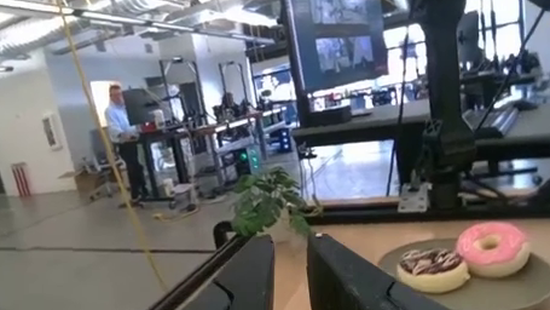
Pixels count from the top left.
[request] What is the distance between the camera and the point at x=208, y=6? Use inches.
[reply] 210.2
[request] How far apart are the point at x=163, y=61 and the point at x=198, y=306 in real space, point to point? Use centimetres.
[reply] 568.7
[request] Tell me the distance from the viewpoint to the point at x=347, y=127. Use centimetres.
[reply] 127.9
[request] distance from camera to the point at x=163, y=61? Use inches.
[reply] 211.8
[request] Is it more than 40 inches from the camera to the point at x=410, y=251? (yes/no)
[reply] No
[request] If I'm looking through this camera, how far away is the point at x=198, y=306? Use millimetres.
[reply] 63
